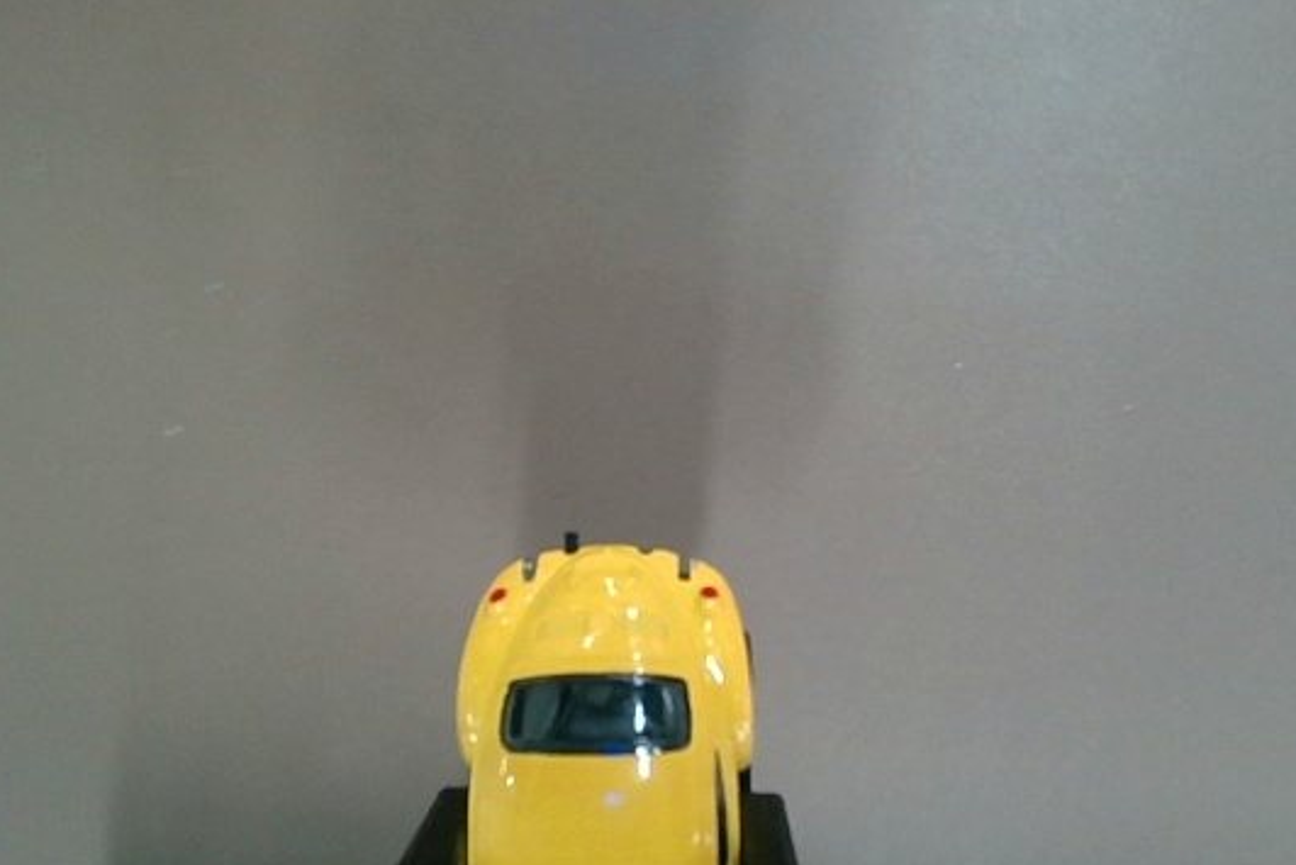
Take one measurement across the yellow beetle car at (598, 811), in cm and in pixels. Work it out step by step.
Real span ≈ 3.8 cm
Endpoints: (468, 811), (739, 811)
Span in the image = 739 - 468 = 271 px
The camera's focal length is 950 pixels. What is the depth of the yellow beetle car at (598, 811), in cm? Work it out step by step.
Distance from the camera = focal length × real span / span in the image = 950 × 3.8 / 271 = 13.3 cm
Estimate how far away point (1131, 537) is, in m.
0.245
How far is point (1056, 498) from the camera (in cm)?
24.6
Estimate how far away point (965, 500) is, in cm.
24.8
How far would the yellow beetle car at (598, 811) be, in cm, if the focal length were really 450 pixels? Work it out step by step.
Distance from the camera = focal length × real span / span in the image = 450 × 3.8 / 271 = 6.3 cm
